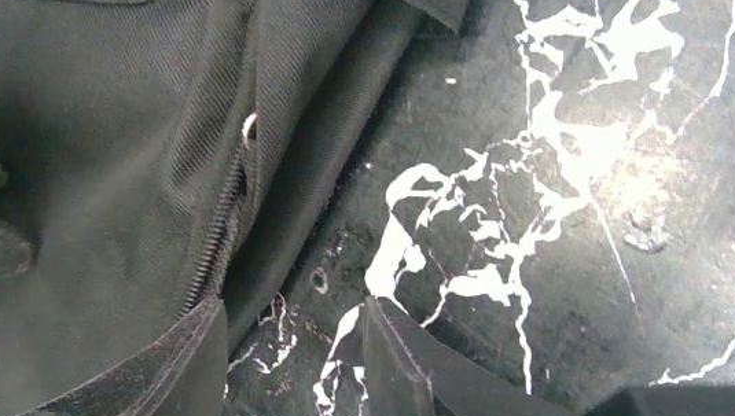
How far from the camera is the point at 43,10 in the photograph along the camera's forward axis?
183mm

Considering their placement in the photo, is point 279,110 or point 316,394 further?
point 316,394

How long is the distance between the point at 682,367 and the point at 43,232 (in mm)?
202

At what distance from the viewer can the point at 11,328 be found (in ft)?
0.63

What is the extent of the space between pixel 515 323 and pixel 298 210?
0.255ft

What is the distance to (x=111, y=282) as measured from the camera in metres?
0.18

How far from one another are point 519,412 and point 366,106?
13.1 cm

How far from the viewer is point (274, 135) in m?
0.17

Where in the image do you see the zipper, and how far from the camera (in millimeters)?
[221, 228], 166 millimeters

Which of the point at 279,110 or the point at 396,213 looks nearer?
the point at 279,110

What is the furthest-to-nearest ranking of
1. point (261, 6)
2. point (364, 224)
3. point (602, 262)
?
point (364, 224) > point (602, 262) > point (261, 6)

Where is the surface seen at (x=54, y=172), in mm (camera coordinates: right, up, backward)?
(-105, 12, -190)

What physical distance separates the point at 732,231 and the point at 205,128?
0.15 metres

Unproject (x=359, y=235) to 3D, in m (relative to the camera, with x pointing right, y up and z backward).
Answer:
(-0.003, -0.010, -0.209)

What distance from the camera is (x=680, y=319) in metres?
0.17

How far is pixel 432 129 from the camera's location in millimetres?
203

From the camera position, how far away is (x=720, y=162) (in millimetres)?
173

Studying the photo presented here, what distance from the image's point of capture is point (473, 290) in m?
0.19
